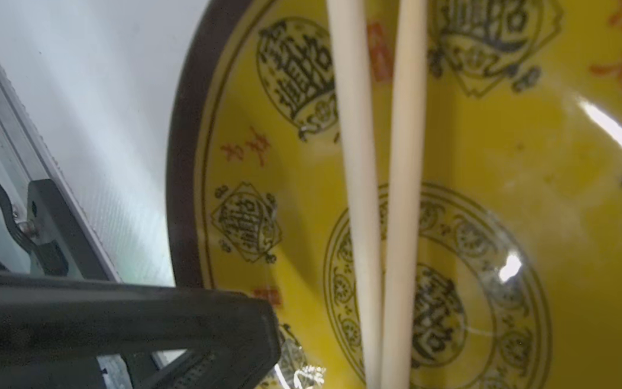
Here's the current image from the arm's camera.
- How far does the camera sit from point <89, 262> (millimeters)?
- 207 millimeters
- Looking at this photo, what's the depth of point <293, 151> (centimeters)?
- 9.8 centimeters
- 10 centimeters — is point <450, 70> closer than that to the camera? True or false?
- true
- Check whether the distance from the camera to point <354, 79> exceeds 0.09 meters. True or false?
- false
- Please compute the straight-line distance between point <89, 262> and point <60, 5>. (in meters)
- 0.110 meters
